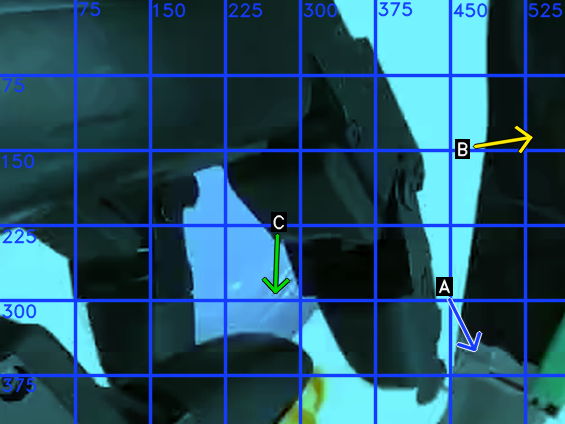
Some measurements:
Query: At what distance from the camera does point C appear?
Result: 16.4 in.
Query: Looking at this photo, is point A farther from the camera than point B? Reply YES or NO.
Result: YES.
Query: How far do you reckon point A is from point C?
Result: 32.3 in.
